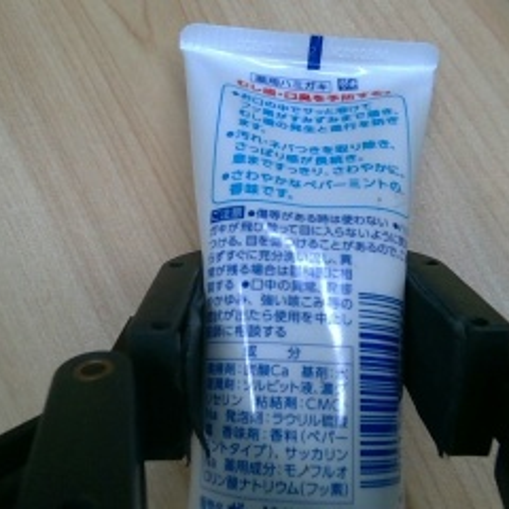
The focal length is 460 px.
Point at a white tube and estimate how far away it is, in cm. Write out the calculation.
Position in the image: (302, 264)
Endpoints: (202, 266), (406, 266)
Apparent span = 406 - 202 = 204 px
Real span: about 3.6 cm
Distance = focal length * real span / apparent span = 460 * 3.6 / 204 = 8.1 cm
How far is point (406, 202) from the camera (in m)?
0.084
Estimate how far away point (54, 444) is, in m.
0.052
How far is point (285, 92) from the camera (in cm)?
8.8
